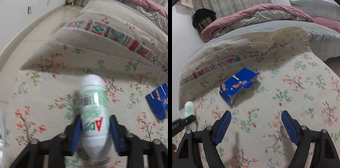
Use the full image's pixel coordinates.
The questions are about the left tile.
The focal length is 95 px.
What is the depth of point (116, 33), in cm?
12.0
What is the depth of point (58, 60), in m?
0.140
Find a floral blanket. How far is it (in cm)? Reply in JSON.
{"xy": [45, 83], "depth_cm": 13.8}
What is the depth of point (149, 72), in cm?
19.2
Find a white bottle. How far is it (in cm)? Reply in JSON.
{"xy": [93, 108], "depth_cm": 10.7}
